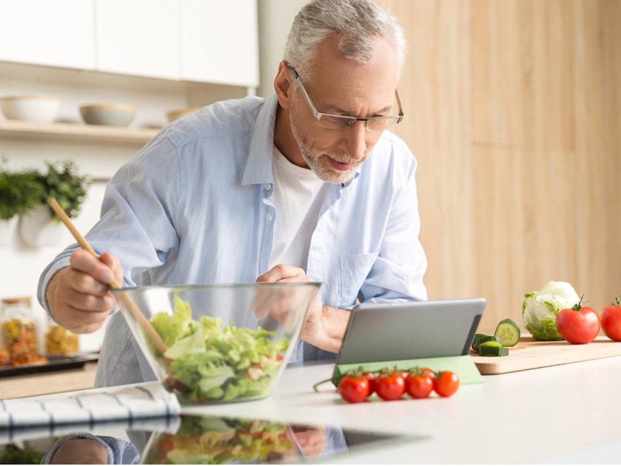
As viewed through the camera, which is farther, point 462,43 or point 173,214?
point 462,43

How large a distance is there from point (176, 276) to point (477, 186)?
2.17 meters

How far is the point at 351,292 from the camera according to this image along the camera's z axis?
6.23 ft

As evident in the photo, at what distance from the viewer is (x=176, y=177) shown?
1748 mm

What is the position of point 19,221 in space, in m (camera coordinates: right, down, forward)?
(-1.04, -0.04, 3.05)

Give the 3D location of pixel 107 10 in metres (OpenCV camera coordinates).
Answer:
(-0.71, -0.78, 2.98)

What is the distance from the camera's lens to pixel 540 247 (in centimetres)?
397

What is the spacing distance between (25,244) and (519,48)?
229 centimetres

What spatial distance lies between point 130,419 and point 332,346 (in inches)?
26.5

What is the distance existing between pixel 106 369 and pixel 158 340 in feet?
2.60

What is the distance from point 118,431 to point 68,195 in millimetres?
2103

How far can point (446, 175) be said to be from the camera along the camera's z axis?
11.7 ft

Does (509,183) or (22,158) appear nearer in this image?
(22,158)

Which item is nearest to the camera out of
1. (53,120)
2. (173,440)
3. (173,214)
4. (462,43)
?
(173,440)

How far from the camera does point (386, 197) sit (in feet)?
6.37

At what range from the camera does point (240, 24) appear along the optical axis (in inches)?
129

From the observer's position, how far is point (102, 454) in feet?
3.03

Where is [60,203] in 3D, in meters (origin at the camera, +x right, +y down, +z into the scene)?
(-0.86, -0.10, 2.93)

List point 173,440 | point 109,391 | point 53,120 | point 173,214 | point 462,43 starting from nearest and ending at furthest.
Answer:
point 173,440 < point 109,391 < point 173,214 < point 53,120 < point 462,43

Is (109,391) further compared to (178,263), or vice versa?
(178,263)

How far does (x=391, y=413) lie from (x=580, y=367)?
57 cm

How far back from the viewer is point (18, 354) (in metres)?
2.83

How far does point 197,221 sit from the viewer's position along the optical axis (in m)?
1.77
